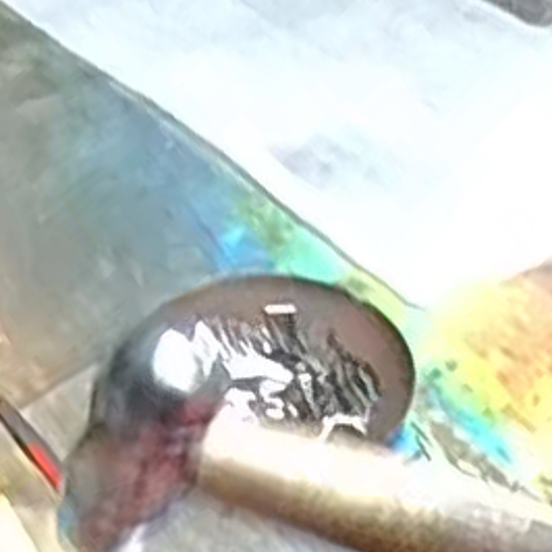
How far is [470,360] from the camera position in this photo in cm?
54.2

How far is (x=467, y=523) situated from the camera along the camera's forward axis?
0.182 meters

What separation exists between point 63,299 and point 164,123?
158mm

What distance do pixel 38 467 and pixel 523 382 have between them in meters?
0.209

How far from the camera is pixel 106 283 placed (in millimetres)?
572

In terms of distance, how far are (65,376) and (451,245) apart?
0.209 meters

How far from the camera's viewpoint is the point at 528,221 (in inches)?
25.06

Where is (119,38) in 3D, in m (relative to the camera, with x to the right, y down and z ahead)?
(-0.098, -0.148, 0.763)

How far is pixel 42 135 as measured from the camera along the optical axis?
670mm

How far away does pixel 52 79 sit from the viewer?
2.340 ft

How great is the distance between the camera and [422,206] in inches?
25.11

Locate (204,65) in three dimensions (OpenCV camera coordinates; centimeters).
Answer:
(-4.3, -12.5, 73.3)

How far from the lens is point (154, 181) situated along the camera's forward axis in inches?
25.22

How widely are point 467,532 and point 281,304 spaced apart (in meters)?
0.371

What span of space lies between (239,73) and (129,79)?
0.214 ft

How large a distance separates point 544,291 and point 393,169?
11.6 cm

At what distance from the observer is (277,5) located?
798 millimetres

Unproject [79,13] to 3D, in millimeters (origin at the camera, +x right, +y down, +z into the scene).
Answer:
(-127, -169, 787)
